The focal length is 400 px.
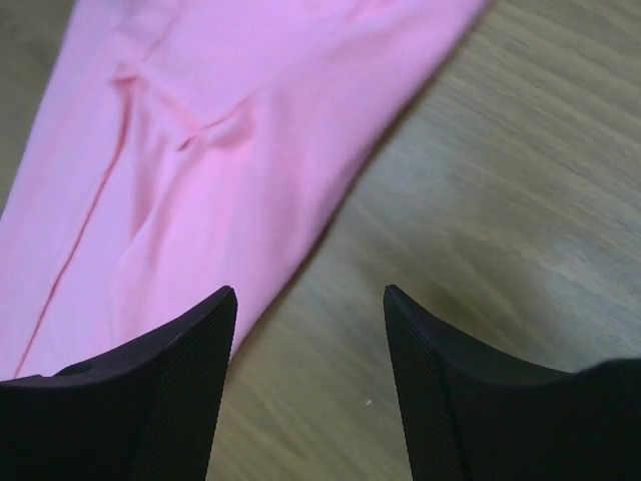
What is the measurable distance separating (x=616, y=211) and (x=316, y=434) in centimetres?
17.6

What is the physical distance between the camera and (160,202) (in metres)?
0.250

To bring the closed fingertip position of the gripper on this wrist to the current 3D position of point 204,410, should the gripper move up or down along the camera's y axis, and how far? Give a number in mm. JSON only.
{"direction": "down", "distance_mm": 29}

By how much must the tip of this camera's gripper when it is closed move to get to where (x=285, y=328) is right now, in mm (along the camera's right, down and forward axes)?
(-15, 27, 69)

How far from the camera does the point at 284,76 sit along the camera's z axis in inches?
8.26

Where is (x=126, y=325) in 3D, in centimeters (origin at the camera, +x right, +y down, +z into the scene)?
(-13.3, 5.5, 26.7)

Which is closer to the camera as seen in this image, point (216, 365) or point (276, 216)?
point (216, 365)

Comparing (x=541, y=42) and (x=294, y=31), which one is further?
(x=294, y=31)

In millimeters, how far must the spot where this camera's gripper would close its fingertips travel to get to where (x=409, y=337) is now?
49

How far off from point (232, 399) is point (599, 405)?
0.741 feet

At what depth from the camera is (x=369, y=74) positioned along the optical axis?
7.53 inches

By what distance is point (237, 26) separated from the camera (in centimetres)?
22.1

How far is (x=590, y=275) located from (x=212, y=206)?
0.191 meters

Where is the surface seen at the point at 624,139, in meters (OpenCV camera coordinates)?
(0.117, -0.040, 0.152)

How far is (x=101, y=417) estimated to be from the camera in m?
0.063

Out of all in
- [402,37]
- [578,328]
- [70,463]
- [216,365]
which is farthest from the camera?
[402,37]

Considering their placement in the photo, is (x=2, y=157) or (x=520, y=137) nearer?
(x=520, y=137)

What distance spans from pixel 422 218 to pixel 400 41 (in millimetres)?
84

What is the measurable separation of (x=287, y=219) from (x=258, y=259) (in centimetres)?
2.8

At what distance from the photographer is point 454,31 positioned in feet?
0.569

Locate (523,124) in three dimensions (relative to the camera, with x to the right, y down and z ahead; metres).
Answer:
(0.085, -0.050, 0.166)

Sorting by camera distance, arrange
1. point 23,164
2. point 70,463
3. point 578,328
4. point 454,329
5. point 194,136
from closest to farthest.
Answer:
point 70,463
point 454,329
point 578,328
point 194,136
point 23,164

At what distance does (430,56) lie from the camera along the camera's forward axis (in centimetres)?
17.9

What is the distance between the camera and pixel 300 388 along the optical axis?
8.49 inches

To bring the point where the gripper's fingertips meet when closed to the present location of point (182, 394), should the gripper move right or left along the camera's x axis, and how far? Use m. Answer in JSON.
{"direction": "left", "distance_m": 0.029}

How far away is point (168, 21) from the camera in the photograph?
242 mm

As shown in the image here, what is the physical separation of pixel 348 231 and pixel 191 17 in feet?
0.530
